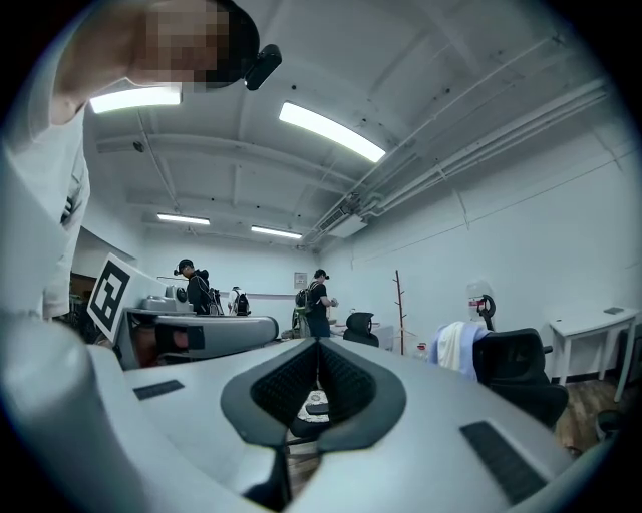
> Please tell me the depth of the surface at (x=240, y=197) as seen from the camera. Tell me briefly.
The depth is 2.97 m.
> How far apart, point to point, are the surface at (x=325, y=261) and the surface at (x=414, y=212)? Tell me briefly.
Around 3.14 m, point to point.
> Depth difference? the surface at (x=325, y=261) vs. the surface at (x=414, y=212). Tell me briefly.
About 2.65 m further away.
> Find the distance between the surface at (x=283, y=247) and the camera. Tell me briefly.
Roughly 4.77 m from the viewpoint.
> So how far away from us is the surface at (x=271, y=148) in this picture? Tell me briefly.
Its depth is about 2.04 m.
